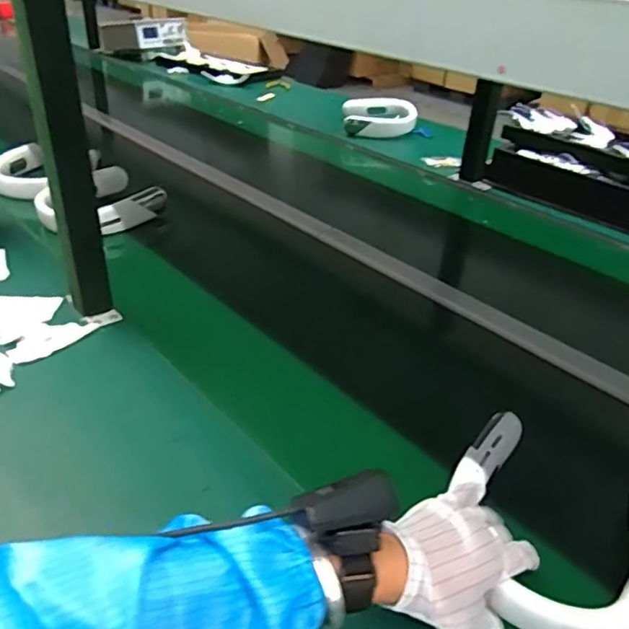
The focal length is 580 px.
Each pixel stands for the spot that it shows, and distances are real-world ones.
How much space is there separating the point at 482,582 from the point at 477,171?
1.076 meters

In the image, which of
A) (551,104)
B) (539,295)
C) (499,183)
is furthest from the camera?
(539,295)

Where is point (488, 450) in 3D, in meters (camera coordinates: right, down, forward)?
(0.168, 0.131, 0.557)

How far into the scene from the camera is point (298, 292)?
7.215 feet

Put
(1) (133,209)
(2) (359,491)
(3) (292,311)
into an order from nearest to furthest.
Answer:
(2) (359,491)
(1) (133,209)
(3) (292,311)

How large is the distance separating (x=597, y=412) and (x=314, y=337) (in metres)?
1.043

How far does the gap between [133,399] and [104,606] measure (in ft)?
1.199

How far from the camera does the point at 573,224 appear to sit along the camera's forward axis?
1.165 m

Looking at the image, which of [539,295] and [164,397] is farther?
[539,295]

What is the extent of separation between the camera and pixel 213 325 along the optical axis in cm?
77.4

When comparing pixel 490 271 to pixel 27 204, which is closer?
pixel 27 204

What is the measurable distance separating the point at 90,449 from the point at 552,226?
0.985 meters

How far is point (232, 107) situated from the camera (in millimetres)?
1882

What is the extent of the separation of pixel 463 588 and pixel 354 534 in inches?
3.97

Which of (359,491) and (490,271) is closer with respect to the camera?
(359,491)

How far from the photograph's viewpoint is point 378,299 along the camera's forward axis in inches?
84.03

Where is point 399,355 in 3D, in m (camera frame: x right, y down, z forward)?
(0.315, 0.151, 2.143)

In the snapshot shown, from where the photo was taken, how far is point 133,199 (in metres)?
1.071

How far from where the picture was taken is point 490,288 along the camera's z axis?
1.792 metres

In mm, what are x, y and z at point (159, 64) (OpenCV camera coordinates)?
(-648, -1042, 2407)

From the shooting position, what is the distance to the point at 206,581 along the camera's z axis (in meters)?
0.337

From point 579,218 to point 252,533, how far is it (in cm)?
107.1

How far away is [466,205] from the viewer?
4.330 feet
